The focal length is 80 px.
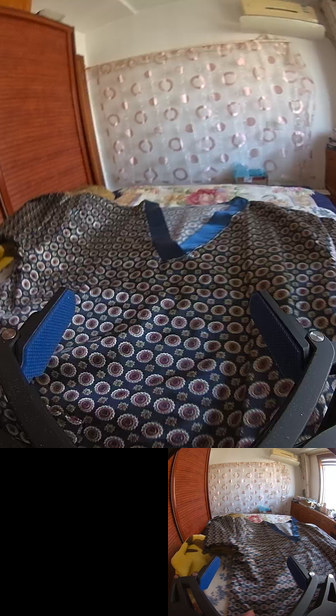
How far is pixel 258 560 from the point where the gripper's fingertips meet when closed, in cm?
9.8

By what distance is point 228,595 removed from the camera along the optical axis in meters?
0.13

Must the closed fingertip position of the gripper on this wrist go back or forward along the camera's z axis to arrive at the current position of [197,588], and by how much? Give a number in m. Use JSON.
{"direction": "back", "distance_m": 0.089}

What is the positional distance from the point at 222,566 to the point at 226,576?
0.132ft

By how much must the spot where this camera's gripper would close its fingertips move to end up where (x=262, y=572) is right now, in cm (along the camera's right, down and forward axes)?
(2.3, 6.5, 5.3)

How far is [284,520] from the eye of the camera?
124.4 cm

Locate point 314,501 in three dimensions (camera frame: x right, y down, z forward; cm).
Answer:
(147.7, -73.6, 135.2)

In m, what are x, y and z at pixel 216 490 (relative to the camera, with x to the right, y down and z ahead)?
(-0.910, -1.065, 1.685)

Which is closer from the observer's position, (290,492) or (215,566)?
(215,566)

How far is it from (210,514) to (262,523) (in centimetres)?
104.3

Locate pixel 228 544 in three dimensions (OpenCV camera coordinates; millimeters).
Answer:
(-62, 31, 199)

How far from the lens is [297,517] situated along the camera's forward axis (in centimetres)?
183.0

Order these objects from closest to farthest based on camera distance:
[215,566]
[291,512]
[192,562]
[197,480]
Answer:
1. [215,566]
2. [192,562]
3. [197,480]
4. [291,512]

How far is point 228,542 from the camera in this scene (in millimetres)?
200

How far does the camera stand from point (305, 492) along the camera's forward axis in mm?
1634

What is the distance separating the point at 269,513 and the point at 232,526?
1.74 m

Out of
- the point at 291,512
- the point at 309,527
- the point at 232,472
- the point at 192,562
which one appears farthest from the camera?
the point at 291,512

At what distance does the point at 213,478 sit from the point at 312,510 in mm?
2443

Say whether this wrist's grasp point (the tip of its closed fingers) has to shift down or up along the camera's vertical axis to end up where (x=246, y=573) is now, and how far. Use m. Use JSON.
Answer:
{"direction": "down", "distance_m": 0.066}

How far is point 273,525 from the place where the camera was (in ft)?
1.39

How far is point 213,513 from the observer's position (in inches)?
77.61

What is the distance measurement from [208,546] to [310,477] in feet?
8.22

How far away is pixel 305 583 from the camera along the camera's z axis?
1.96 inches

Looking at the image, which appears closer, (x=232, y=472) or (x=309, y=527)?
(x=309, y=527)

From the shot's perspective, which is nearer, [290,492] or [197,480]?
[197,480]

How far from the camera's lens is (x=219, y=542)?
0.628ft

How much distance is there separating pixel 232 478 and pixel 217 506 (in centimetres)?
83.3
